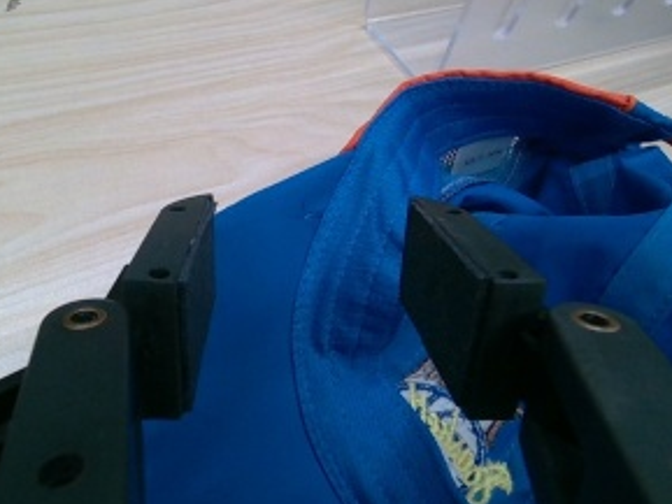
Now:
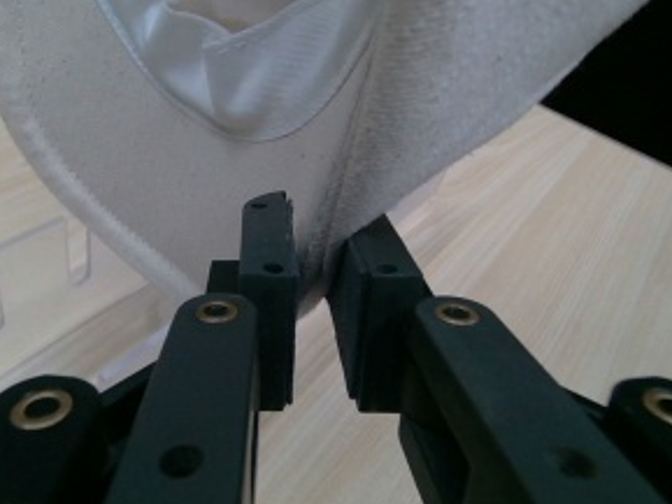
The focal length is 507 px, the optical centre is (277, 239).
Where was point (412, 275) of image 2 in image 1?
on the gripper
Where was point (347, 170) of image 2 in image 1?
moved
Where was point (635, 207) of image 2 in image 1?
out of view
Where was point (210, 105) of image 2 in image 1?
out of view
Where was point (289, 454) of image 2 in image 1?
hidden
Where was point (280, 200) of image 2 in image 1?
on the gripper
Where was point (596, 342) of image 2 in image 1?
out of view
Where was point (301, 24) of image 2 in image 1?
out of view
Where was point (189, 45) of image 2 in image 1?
out of view
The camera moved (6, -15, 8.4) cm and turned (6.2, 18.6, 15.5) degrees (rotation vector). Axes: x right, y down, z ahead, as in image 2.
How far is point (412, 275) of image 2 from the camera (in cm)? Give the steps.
In image 1: it moves with the camera, so can't triangulate
Depth by eye ≈ 8.3 cm
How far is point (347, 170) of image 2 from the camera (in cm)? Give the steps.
In image 1: it moved, so can't triangulate
Depth by eye ≈ 9.4 cm
